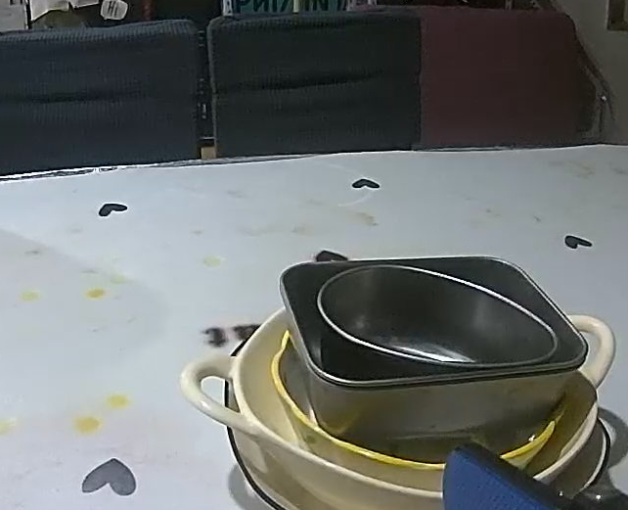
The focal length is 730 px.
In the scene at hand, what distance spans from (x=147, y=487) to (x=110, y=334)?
0.495 feet

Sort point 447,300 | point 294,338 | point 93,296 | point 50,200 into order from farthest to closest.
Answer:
point 50,200, point 93,296, point 447,300, point 294,338

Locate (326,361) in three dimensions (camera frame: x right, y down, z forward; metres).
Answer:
(0.006, 0.046, 0.312)

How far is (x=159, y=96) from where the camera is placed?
1084mm

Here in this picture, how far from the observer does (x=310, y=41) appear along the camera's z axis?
1157mm

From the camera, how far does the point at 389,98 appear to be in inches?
48.96

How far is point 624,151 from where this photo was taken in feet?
2.870

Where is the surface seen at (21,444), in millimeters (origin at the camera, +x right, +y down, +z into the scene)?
(-162, 107, 375)

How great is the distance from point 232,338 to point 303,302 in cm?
15.0

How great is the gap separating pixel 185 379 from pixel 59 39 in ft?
2.878

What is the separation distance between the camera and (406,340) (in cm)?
37.7

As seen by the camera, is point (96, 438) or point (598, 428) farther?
point (96, 438)

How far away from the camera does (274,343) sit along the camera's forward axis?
15.07 inches

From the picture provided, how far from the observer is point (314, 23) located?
1.148 m

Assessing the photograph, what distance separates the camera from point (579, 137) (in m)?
2.368

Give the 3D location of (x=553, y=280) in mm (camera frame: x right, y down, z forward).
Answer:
(191, 19, 560)

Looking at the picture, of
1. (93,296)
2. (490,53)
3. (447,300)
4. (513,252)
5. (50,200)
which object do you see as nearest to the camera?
(447,300)

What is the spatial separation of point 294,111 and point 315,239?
2.036 feet

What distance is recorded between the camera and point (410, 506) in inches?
11.27

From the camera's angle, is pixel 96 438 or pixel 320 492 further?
pixel 96 438

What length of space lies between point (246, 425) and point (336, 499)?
5.2 cm

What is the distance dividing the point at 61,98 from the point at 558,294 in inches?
33.32

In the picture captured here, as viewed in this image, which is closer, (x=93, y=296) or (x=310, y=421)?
(x=310, y=421)
